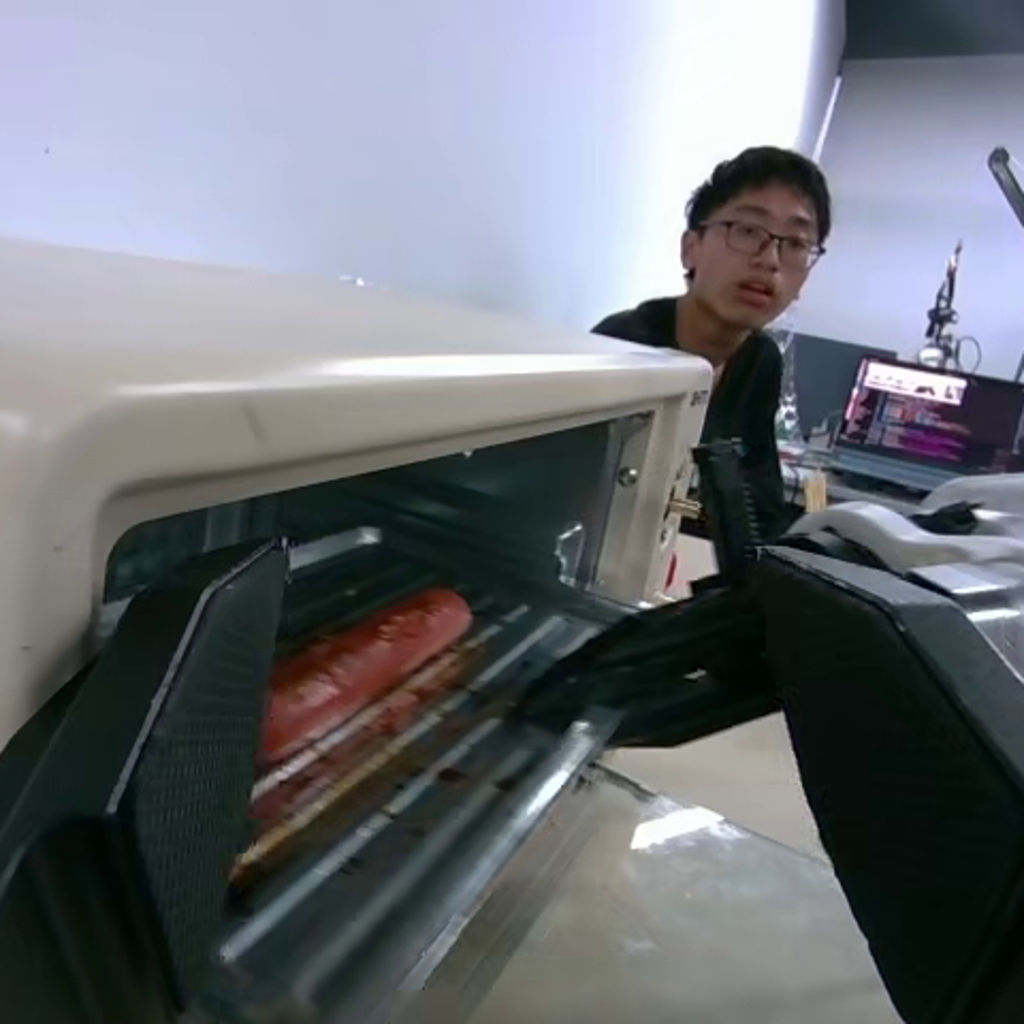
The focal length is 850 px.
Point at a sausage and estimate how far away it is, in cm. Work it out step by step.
Location: (323, 683)
Edges: (332, 637), (374, 699)
Span in the image = sqrt((374 - 332)^2 + (699 - 637)^2) = 75 px
Actual span: about 2.2 cm
Depth = focal length * actual span / span in the image = 850 * 2.2 / 75 = 24.9 cm
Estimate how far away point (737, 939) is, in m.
0.302
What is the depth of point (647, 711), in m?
0.259
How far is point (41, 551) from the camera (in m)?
0.083
